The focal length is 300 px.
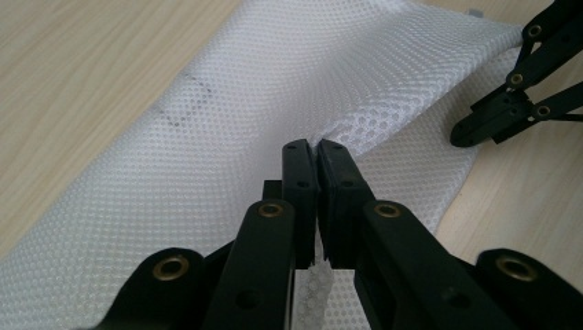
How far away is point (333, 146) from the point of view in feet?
0.34

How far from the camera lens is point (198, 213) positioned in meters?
0.17

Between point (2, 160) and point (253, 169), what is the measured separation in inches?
6.96

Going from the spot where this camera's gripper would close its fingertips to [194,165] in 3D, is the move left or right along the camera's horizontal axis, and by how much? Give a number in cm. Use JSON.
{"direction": "left", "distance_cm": 7.1}

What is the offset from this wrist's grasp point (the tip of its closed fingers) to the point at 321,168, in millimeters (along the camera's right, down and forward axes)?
(0, -1, -13)

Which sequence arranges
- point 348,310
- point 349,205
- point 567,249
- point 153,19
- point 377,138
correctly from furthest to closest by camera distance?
point 153,19, point 567,249, point 348,310, point 377,138, point 349,205

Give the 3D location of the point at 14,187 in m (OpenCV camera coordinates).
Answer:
(-0.185, 0.015, 0.198)

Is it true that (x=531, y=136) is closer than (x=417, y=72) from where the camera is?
No

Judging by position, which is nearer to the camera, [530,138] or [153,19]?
[530,138]

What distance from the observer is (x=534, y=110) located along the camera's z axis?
148 mm

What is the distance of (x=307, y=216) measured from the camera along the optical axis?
8.3 cm

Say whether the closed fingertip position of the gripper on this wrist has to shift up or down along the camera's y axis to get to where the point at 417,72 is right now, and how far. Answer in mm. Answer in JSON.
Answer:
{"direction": "up", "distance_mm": 46}

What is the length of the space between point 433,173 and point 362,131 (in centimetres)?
9.3

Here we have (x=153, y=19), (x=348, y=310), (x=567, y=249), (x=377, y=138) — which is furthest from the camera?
(x=153, y=19)

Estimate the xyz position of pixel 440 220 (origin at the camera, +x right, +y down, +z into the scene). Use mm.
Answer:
(91, 34, 182)

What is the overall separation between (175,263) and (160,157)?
0.14m

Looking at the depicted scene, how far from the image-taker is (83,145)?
8.08 inches

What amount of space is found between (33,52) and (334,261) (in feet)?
0.93

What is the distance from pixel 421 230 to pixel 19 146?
0.26 m

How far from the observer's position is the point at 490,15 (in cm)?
22.8

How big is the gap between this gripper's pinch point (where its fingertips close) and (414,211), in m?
0.10

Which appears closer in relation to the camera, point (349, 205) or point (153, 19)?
point (349, 205)

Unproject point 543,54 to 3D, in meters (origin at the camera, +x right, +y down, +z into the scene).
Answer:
(0.121, -0.054, 0.143)

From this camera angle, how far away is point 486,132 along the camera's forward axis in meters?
0.17

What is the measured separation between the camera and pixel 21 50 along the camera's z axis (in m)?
0.23

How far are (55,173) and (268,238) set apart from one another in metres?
0.20

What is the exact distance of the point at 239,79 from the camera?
20.4 centimetres
